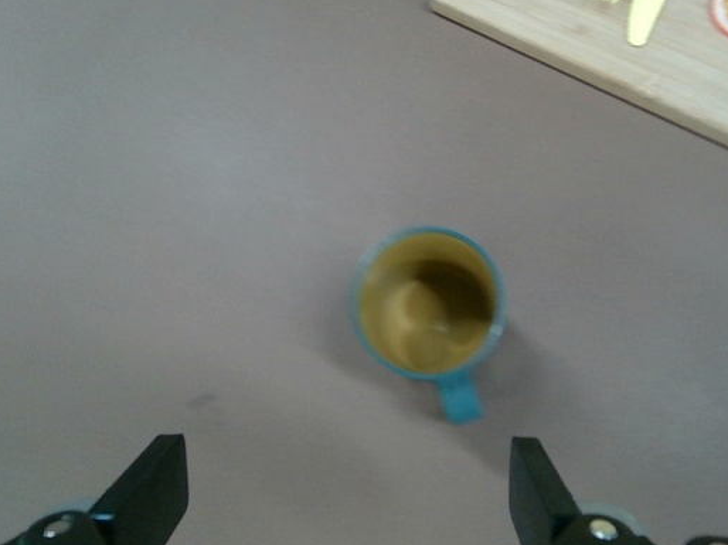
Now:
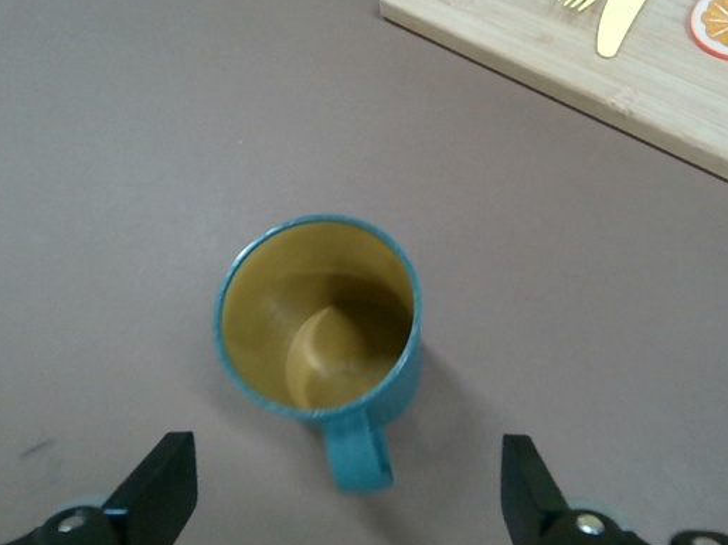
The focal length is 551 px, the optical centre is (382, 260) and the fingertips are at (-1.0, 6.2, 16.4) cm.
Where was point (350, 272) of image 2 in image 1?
[435, 258]
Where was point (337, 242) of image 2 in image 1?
[430, 242]
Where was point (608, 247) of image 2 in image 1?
[639, 217]
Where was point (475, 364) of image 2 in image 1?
[533, 319]
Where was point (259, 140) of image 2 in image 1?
[338, 137]
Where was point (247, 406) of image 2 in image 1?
[359, 362]
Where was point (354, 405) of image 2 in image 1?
[460, 369]
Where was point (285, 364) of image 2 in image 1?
[385, 327]
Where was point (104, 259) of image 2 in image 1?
[225, 249]
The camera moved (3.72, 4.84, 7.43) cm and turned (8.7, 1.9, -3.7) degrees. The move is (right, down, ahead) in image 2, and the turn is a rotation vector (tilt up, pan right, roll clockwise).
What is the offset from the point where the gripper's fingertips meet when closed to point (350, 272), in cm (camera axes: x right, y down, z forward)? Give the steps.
Match in image 1: (435, 258)
Lens distortion: small
Without the rotation = (435, 258) rotated by (-8.7, -1.9, 3.7) degrees = (414, 345)
Shift in y = 345 − 272 = 73 px
Pixels from centre = 345 − 260 = 85 px
Depth = (focal length × move down − pixels from centre × move ahead) / shift = (551 × 4.84 − 85 × 7.43) / 73 = (2666.84 − 631.55) / 73 = 2035.29 / 73 = 27.9 cm
Right of the camera = (x − centre x) × depth / focal length = (350 − 382) × 27.9 / 551 = -1.6 cm
Down from the camera = (y − centre y) × depth / focal length = (272 − 260) × 27.9 / 551 = 0.6 cm
Offset = (right, down, depth) − fingertips = (-1.6, 0.6, 27.9) − (-1.0, 6.2, 16.4) = (-0.6, -5.6, 11.5) cm
Is that point where the fingertips would close? no
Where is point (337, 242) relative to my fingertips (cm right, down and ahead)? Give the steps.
Match in image 1: (430, 242)
Lens distortion: small
Without the rotation = (430, 242) rotated by (-8.7, -1.9, 3.7) degrees = (410, 328)
Shift in y = 328 − 242 = 86 px
Pixels from centre = 328 − 260 = 68 px
Depth = (focal length × move down − pixels from centre × move ahead) / shift = (551 × 4.84 − 68 × 7.43) / 86 = (2666.84 − 505.24) / 86 = 2161.6 / 86 = 25.1 cm
Right of the camera = (x − centre x) × depth / focal length = (337 − 382) × 25.1 / 551 = -2.0 cm
Down from the camera = (y − centre y) × depth / focal length = (242 − 260) × 25.1 / 551 = -0.8 cm
Offset = (right, down, depth) − fingertips = (-2.0, -0.8, 25.1) − (-1.0, 6.2, 16.4) = (-1.0, -7.0, 8.7) cm
Is that point where the fingertips would close? no
